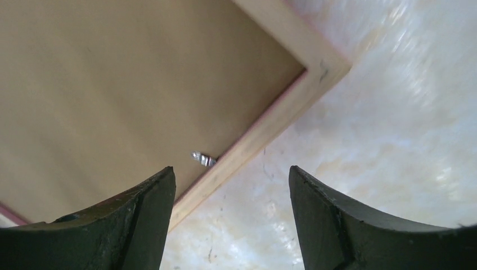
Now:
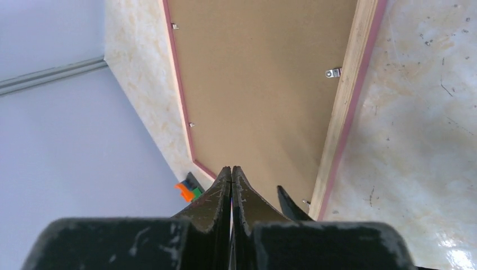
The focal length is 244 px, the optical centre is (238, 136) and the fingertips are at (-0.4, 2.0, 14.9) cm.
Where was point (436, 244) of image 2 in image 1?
out of view
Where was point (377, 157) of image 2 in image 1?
[213, 224]
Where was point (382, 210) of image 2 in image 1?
[219, 265]
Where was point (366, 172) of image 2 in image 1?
[204, 236]
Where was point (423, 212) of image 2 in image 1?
[253, 266]
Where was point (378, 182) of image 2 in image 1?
[215, 244]
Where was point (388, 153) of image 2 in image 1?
[223, 221]
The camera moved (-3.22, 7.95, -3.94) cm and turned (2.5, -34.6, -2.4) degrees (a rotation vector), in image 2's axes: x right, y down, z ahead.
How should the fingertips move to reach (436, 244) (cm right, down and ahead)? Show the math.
Match in image 1: out of view, so can't triangulate
Depth ≈ 25.0 cm
Right of the camera ≈ 20.6 cm
Down from the camera ≈ 11.2 cm
Offset = (right, down, depth) − fingertips = (20.6, 11.2, 25.0) − (-0.4, 2.0, 14.9) = (21.0, 9.2, 10.1) cm
Is that point where the fingertips would close? no
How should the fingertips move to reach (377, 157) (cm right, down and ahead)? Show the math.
Match in image 1: (213, 224)
Lens distortion: small
With the camera's turn undone = (213, 224) rotated by (-2.5, 34.6, 2.4) degrees = (368, 251)
Shift in y = 251 − 157 = 94 px
Pixels from centre = 251 − 136 = 115 px
Depth = (focal length × move down − pixels from centre × move ahead) / shift = (244 × 7.95 − 115 × (-3.94)) / 94 = (1939.8 − (-453.1)) / 94 = 2392.9 / 94 = 25.5 cm
Right of the camera = (x − centre x) × depth / focal length = (377 − 238) × 25.5 / 244 = 14.5 cm
Down from the camera = (y − centre y) × depth / focal length = (157 − 136) × 25.5 / 244 = 2.2 cm
Offset = (right, down, depth) − fingertips = (14.5, 2.2, 25.5) − (-0.4, 2.0, 14.9) = (14.9, 0.2, 10.6) cm
Is that point where the fingertips would close? no
